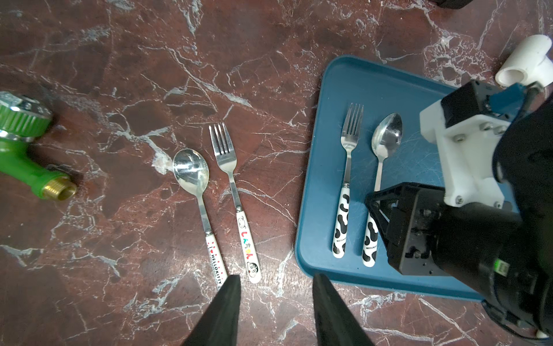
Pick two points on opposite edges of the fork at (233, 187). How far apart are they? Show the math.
Actual size ~ 18.3 cm
Edge pixels: (216, 124), (259, 280)
Size in pixels = sqrt((259 - 216)**2 + (280 - 124)**2) = 162 px
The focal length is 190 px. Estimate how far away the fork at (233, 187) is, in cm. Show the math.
Depth = focal length * actual size / size in pixels = 190 * 18.3 / 162 = 21.5 cm
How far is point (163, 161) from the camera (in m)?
0.23
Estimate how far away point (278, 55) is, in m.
0.25
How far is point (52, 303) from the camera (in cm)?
20.5
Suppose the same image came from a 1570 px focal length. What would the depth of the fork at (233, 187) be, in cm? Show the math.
Depth = focal length * actual size / size in pixels = 1570 * 18.3 / 162 = 177.4 cm
